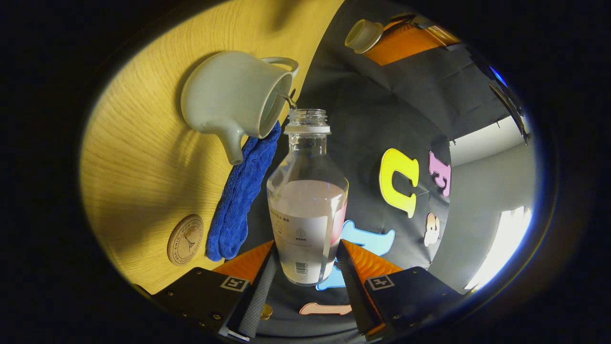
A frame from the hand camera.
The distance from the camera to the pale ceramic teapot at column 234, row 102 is 0.08 m.
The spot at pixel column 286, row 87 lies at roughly 0.12 m from the camera.
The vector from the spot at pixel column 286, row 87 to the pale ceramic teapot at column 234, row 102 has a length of 0.07 m.
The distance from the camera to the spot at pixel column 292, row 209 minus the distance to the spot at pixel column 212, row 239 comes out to -0.14 m.
